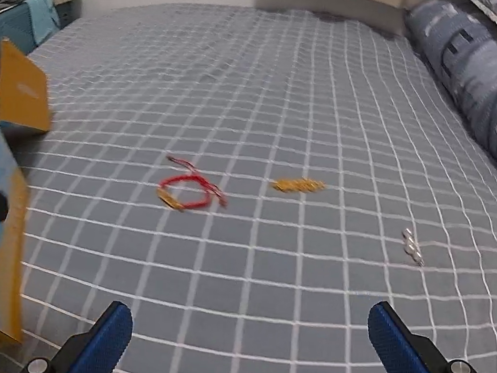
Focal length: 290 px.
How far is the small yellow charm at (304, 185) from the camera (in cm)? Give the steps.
Real size: about 6.9 cm
Edges: (271, 185), (324, 185)
Size in the image = 324 - 271 = 53 px
Depth = focal length * real size / size in the image = 290 * 6.9 / 53 = 37.8 cm
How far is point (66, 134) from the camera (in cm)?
42.4
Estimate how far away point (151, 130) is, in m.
0.438
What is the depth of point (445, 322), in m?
0.252
